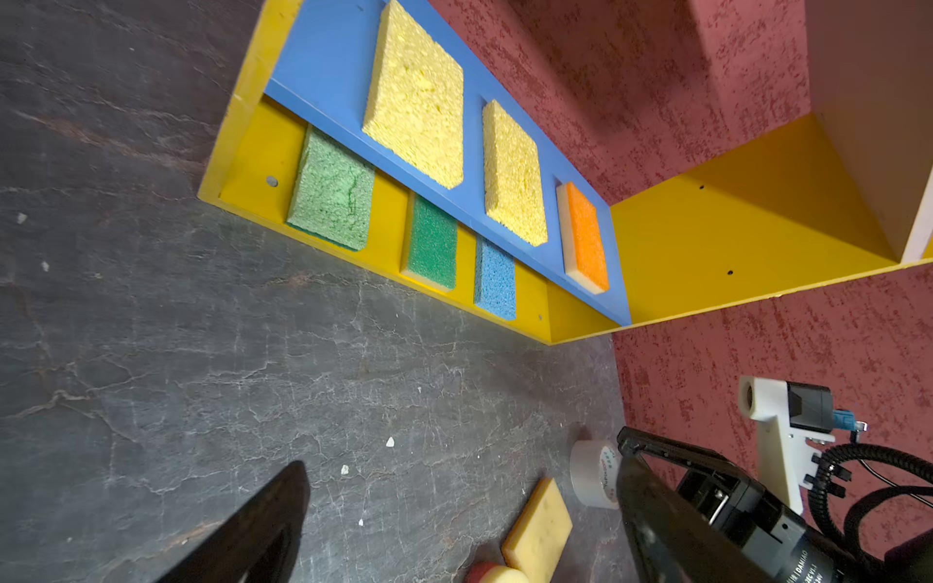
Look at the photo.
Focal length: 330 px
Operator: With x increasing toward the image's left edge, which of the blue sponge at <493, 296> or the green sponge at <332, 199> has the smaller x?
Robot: the blue sponge
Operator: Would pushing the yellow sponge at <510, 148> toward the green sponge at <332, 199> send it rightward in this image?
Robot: no
